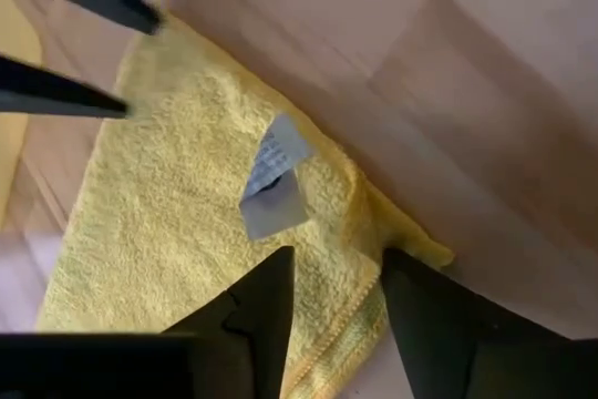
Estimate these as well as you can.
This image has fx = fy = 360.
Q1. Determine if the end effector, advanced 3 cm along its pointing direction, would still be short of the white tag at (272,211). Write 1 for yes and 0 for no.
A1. 0

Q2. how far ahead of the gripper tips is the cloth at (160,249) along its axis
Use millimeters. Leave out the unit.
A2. 37

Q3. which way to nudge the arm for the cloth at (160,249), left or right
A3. left

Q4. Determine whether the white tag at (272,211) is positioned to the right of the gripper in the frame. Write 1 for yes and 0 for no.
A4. 0

